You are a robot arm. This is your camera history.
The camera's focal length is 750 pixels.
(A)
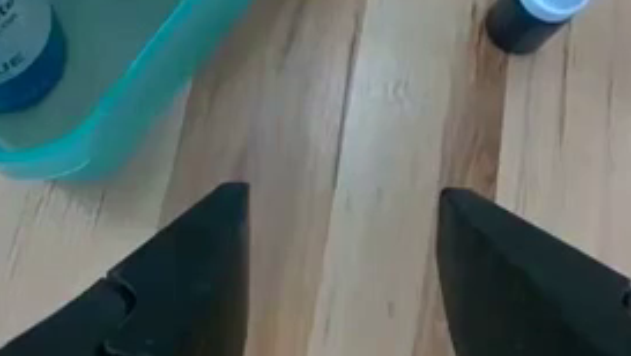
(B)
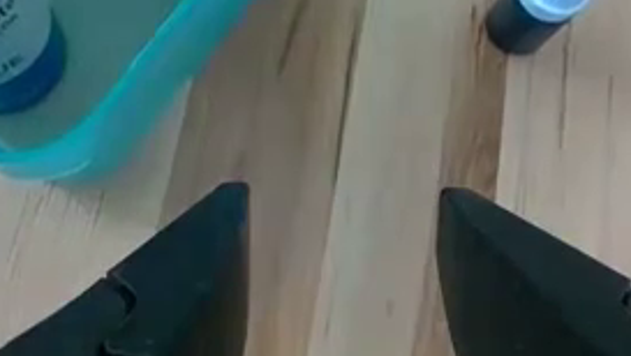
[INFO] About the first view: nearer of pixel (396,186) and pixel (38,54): pixel (38,54)
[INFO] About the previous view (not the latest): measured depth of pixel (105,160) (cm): 19.6
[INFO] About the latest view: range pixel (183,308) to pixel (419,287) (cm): 14.0
